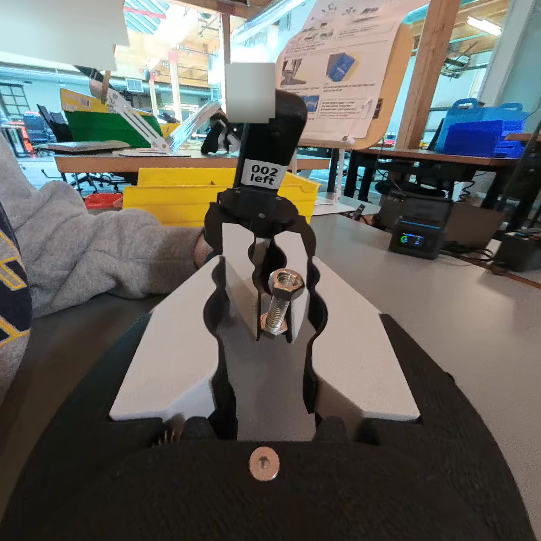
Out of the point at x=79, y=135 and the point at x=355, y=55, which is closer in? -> The closer one is the point at x=355, y=55.
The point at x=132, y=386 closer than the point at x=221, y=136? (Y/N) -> Y
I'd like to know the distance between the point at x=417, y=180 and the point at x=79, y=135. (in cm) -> Estimated: 266.4 cm.
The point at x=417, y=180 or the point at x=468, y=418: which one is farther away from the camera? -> The point at x=417, y=180 is more distant.
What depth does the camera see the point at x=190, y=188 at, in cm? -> Approximately 35.2 cm.
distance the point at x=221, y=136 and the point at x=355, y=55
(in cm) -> Just about 43.3 cm.
